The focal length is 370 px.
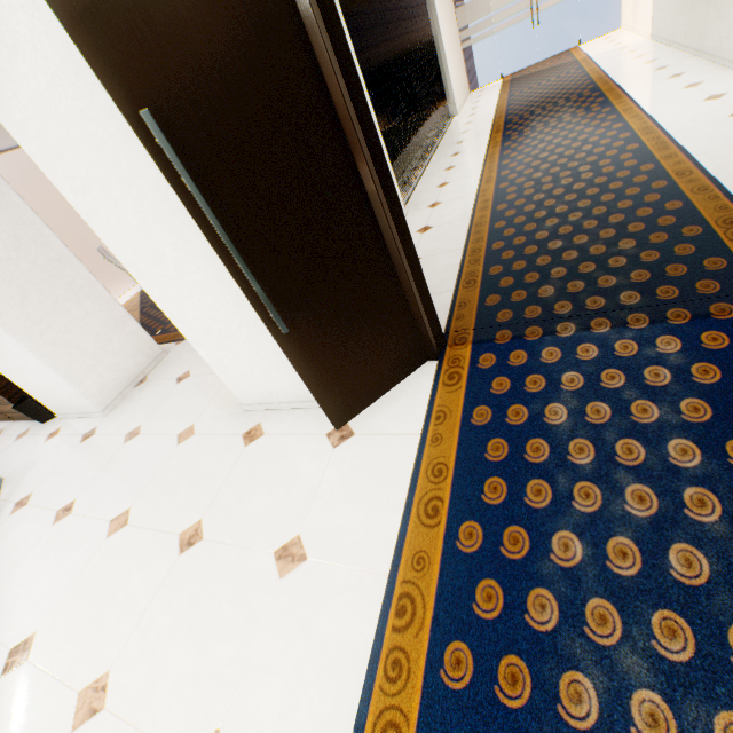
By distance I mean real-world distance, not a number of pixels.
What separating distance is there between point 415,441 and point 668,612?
1185 millimetres

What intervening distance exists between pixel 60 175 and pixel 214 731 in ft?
8.55

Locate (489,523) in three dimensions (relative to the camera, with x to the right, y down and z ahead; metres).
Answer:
(0.53, 0.67, 1.57)

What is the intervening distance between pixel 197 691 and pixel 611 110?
7083 millimetres

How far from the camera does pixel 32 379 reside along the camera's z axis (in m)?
3.80

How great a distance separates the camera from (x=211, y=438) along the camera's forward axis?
2852 millimetres

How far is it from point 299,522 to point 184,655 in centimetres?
73

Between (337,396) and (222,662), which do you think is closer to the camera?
(222,662)

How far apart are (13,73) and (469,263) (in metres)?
3.01

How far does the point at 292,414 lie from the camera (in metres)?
2.68

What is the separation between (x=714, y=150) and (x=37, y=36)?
464 centimetres

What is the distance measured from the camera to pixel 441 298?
3.07 m

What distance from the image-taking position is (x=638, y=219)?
281 centimetres

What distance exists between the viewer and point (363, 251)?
1.97m

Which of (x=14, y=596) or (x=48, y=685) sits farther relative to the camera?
(x=14, y=596)

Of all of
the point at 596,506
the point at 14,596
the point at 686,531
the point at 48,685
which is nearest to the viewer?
the point at 686,531

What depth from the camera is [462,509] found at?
1663 millimetres

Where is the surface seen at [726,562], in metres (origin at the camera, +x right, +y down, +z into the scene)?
(1.17, 0.64, 1.19)

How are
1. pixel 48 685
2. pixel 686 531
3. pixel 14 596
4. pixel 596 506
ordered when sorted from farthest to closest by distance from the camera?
pixel 14 596
pixel 48 685
pixel 596 506
pixel 686 531

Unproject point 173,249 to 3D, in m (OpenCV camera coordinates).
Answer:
(-1.05, -0.64, 1.99)

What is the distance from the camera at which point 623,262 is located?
2498mm

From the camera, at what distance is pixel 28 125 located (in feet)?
5.64

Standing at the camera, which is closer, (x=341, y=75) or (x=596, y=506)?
(x=596, y=506)
